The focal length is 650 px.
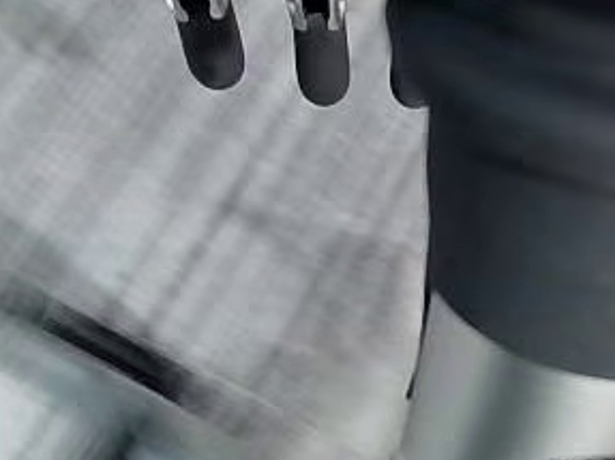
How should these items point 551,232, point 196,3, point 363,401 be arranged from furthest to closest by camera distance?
point 363,401 > point 196,3 > point 551,232

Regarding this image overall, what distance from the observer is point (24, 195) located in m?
0.560

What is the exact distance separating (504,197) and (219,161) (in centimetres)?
52.5

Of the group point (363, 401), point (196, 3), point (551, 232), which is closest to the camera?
point (551, 232)

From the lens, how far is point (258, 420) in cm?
56.7

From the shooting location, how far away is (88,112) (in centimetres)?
57.5

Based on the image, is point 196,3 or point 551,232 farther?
point 196,3

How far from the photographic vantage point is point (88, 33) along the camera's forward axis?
1.913 feet

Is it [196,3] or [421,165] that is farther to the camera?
[421,165]

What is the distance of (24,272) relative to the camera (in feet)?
1.814

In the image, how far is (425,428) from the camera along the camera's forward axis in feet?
0.366

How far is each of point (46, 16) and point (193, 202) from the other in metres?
0.189

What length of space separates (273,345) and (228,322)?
1.73 inches

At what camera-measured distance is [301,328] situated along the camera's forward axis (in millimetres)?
584

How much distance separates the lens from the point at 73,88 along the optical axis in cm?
57.6

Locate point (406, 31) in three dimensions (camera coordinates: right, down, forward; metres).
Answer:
(0.011, -0.022, 0.072)

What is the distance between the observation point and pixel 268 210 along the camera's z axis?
591 millimetres

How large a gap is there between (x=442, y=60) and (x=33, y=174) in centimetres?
54.5

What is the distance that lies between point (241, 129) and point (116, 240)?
0.142m

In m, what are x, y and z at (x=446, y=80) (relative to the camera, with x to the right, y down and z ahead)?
(0.015, -0.016, 0.069)

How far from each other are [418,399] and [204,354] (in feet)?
1.549

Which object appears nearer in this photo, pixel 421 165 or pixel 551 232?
pixel 551 232

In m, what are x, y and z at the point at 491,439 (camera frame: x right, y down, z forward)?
(0.029, 0.033, 0.098)
